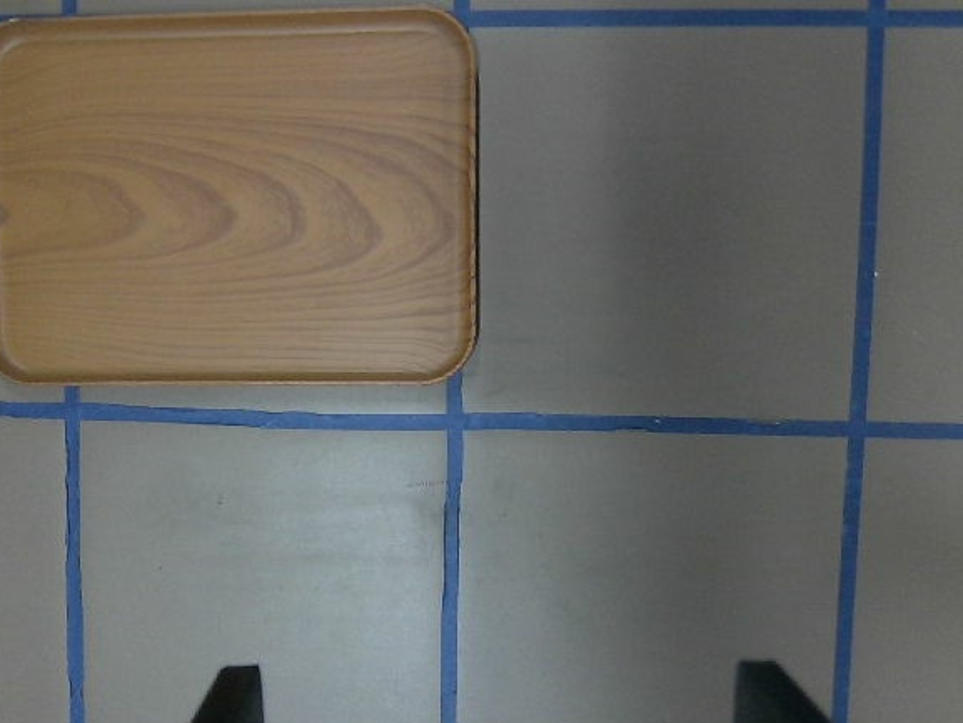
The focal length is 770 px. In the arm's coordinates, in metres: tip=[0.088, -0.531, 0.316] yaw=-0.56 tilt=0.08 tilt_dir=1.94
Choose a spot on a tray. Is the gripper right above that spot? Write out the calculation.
Tray: pixel (222, 196)
Spot straight below the gripper: (486, 465)
Gap right in the image ~ -0.160 m
Gap up in the image ~ 0.167 m
Image right, in the arm's axes = (cos(yaw), sin(yaw)) = (cos(-0.56), sin(-0.56)) = (0.847, -0.531)
Image up, in the arm's axes = (-sin(yaw), cos(yaw)) = (0.531, 0.847)
Move = gap right * image right + gap up * image up = -0.160 * (0.847, -0.531) + 0.167 * (0.531, 0.847) = (-0.047, 0.226) m
New position = tip + move = (0.088, -0.531) + (-0.047, 0.226) = (0.041, -0.305) m
Length of the move = sqrt((-0.047)**2 + 0.226**2) = 0.231 m
Lined up (within 0.02 m)? 0.231 >= 0.02, so no
